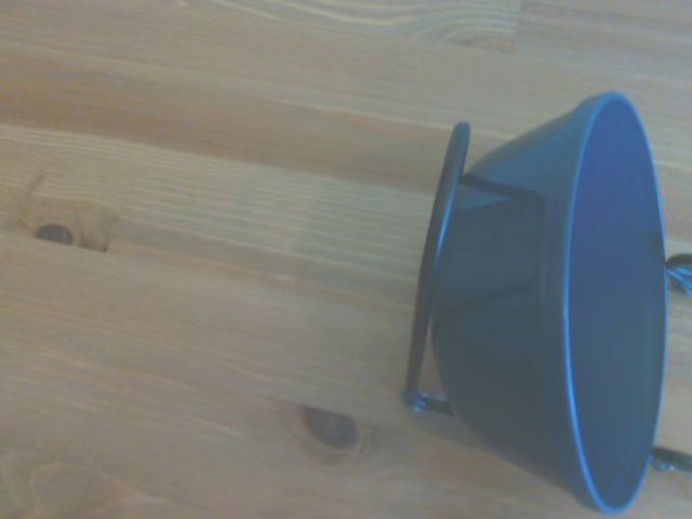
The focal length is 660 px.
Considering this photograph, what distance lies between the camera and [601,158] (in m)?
0.248

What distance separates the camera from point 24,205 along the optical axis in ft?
1.063

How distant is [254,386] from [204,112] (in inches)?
5.52

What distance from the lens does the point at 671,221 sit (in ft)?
0.968

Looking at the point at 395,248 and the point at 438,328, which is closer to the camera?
the point at 438,328

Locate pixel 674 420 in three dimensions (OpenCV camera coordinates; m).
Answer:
(0.132, 0.063, 0.268)

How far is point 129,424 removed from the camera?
0.937 ft

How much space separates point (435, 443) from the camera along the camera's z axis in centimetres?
27.2

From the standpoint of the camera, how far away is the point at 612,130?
232 millimetres

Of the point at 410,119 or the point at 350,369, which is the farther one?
the point at 410,119

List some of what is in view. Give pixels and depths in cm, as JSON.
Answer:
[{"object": "bowl", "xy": [562, 314], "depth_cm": 16.3}]

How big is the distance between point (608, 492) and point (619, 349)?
0.075 meters

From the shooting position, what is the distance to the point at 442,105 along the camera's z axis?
32.3 centimetres

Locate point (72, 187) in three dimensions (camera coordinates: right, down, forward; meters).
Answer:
(-0.132, -0.037, 0.325)

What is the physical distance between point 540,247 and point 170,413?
0.182 meters

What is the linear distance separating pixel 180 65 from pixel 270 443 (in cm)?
19.7

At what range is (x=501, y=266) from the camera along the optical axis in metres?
0.181

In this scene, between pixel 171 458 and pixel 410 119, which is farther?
pixel 410 119
